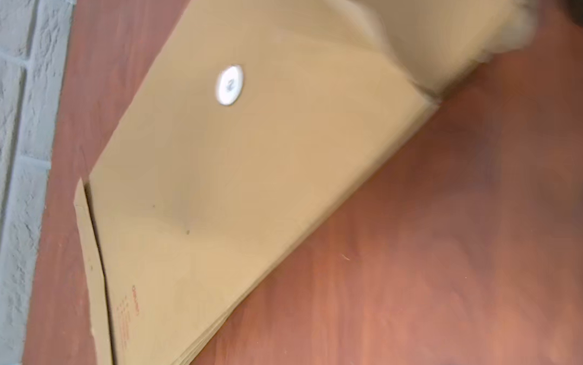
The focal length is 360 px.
What is the distance between the surface at [200, 5] and the surface at [47, 262], measured point to point?
(A) 15.9 centimeters
(B) 130.1 centimeters
(C) 32.1 centimeters
(D) 64.6 centimeters
=> C
Tell me the distance from the viewpoint to the surface at [271, 362].
(A) 15.0 centimeters
(B) 22.2 centimeters
=> B
Tell me the distance from the viewpoint to the surface at [530, 308].
(A) 14.6 centimeters
(B) 25.2 centimeters
(C) 8.4 centimeters
(D) 43.5 centimeters
=> A
Could you figure out which of the surface at [503, 330] and the surface at [158, 256] is farther away?
(A) the surface at [503, 330]
(B) the surface at [158, 256]
=> B
quick q: the surface at [47, 262] under 20 centimeters from the cam?
(A) No
(B) Yes
=> A
